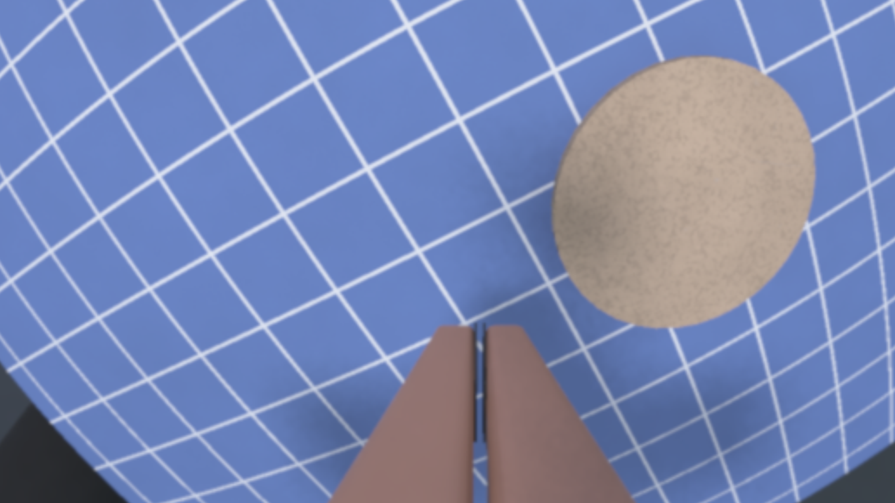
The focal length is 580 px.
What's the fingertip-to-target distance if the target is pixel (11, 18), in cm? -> 17.0 centimeters
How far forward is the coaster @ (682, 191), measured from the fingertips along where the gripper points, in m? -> 0.054 meters
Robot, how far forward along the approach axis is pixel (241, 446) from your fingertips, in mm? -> 46 millimeters
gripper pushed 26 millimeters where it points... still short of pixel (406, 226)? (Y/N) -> Y
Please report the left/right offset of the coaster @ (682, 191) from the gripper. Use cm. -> right by 6.0 centimeters
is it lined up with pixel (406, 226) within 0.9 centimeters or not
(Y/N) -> N
